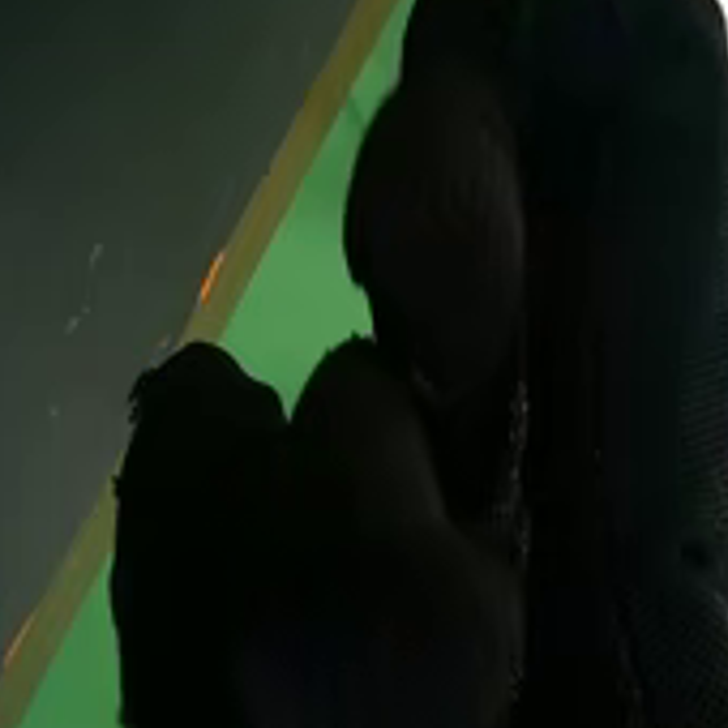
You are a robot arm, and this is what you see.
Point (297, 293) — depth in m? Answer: approx. 1.23 m
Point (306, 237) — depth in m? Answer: approx. 1.24 m
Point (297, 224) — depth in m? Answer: approx. 1.24 m
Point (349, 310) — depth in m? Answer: approx. 1.26 m
